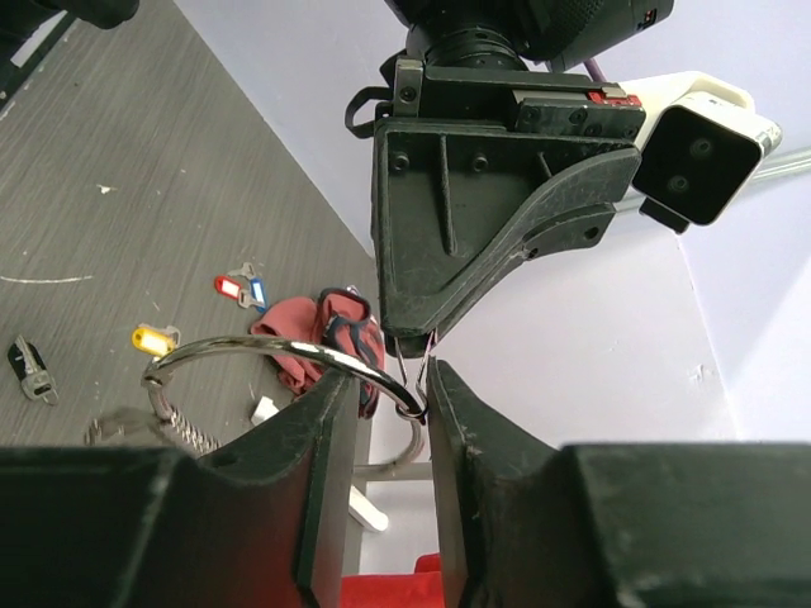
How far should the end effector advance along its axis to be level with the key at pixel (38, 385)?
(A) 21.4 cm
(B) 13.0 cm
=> B
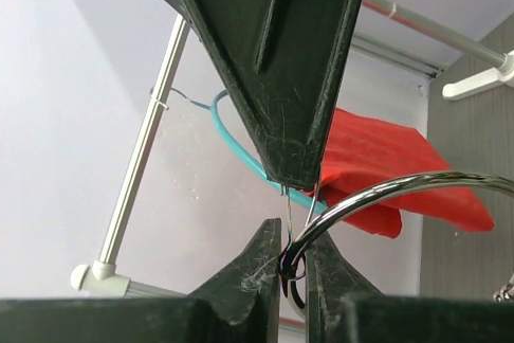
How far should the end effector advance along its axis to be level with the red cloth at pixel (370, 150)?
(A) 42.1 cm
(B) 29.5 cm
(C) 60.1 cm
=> B
